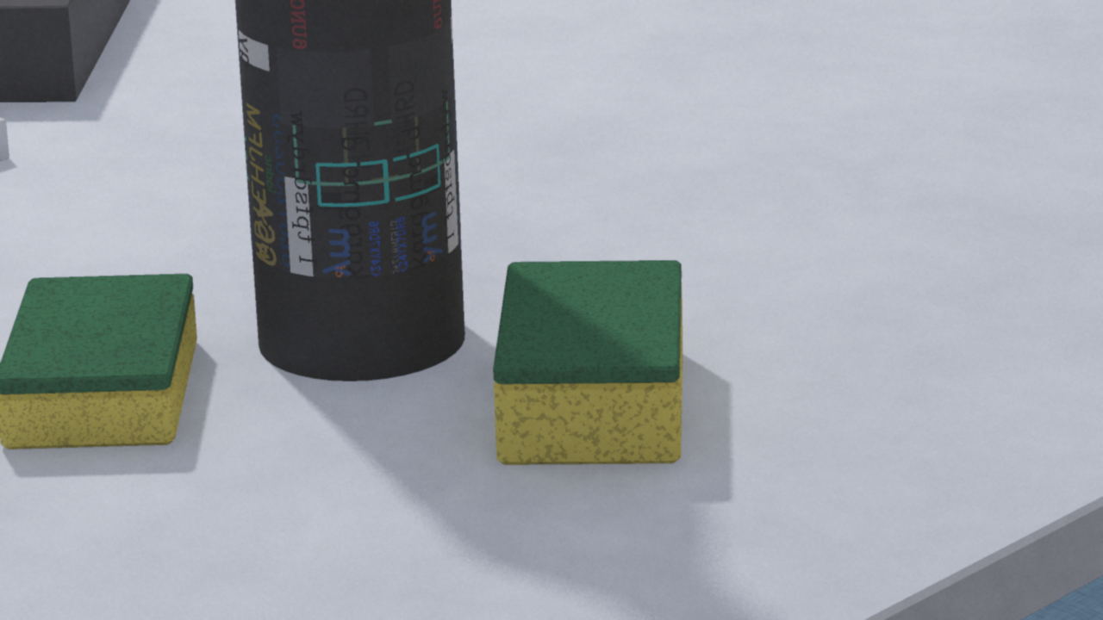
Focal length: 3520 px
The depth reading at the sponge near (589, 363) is 1.17 m.
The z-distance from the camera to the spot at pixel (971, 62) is 1.56 m.
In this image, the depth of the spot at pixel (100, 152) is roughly 1.48 m.
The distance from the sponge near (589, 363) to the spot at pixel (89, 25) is 0.48 m.
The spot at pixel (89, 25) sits 1.57 m from the camera.
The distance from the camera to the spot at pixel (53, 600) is 1.11 m.
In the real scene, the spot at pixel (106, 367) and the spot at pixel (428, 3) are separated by 0.17 m, point to point.
